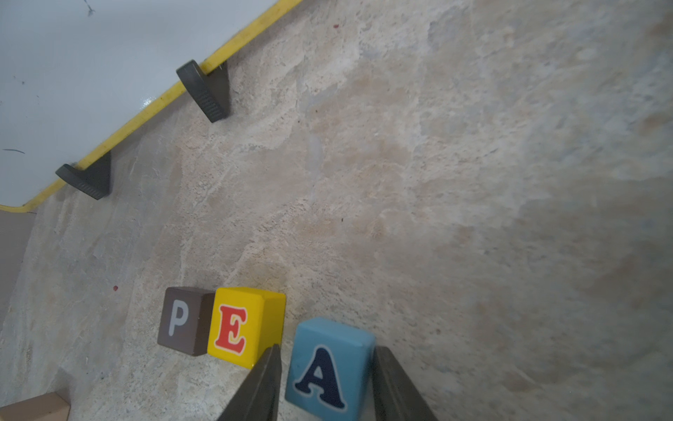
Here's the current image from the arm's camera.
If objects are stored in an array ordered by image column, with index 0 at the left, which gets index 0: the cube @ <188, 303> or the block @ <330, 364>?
The cube.

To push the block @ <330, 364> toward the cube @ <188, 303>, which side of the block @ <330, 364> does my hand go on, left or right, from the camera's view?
Right.

